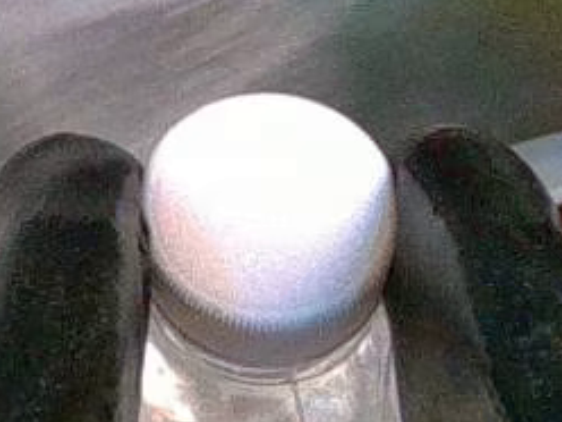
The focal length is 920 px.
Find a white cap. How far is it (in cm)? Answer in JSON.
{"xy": [266, 191], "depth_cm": 9.1}
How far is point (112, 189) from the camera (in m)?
0.084
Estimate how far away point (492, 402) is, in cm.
6.3
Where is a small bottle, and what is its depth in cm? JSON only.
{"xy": [266, 418], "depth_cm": 10.4}
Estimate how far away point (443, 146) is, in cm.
8.7
